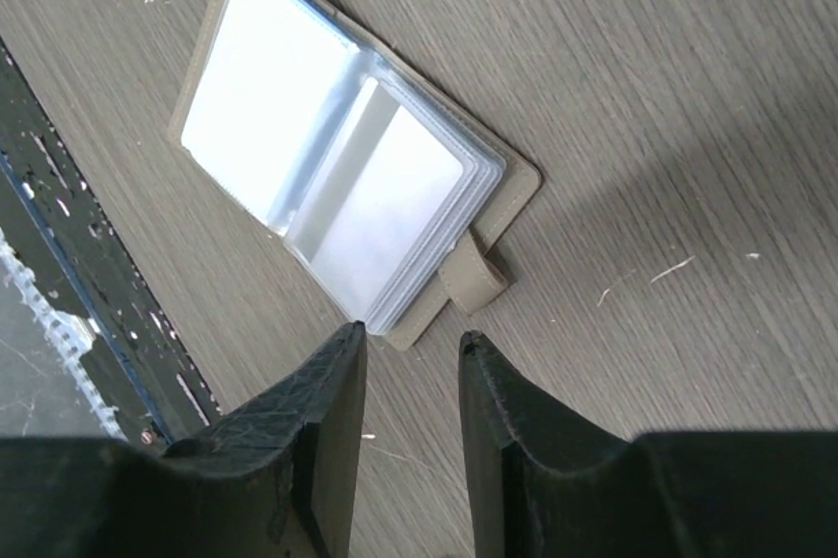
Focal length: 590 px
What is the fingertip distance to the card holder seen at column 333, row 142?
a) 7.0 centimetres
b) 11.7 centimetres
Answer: b) 11.7 centimetres
